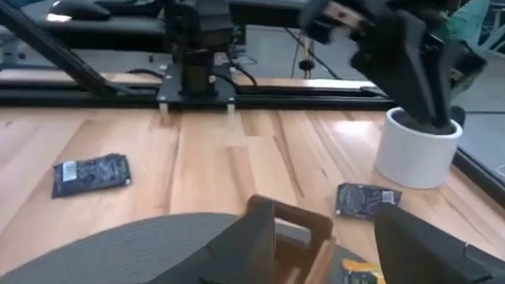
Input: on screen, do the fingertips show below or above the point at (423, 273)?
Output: In the picture, the fingertips are above the point at (423, 273).
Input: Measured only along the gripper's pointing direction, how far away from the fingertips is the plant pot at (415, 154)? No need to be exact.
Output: Looks like 0.29 metres.
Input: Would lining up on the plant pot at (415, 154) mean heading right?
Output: Yes
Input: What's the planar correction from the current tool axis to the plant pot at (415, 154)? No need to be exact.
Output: You'd move 0.13 metres right and 0.08 metres down.
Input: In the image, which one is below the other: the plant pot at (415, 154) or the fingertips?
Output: The fingertips appear below the plant pot at (415, 154) in the image.
